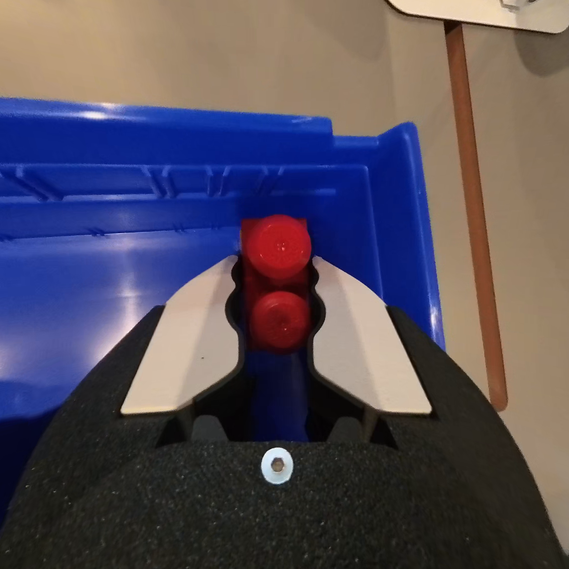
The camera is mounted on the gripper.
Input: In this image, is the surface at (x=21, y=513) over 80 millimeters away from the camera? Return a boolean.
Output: false
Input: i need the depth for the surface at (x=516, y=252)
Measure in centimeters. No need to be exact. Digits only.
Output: 25
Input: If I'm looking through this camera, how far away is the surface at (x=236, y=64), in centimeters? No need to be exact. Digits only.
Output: 19
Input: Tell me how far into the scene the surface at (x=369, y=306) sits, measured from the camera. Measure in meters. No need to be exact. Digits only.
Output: 0.09
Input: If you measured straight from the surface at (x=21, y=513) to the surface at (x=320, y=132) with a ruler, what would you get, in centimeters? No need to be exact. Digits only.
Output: 12
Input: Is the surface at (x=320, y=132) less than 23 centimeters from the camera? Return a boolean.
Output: true
